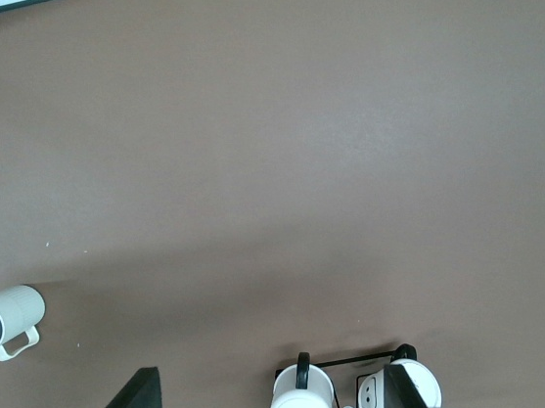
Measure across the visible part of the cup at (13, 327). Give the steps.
Physical size ≈ 12.1 cm
Edges: (13, 287), (13, 357)
Size in the image = 357 - 287 = 70 px
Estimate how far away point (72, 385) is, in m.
0.68
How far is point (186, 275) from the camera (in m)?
0.64
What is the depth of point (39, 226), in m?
0.63
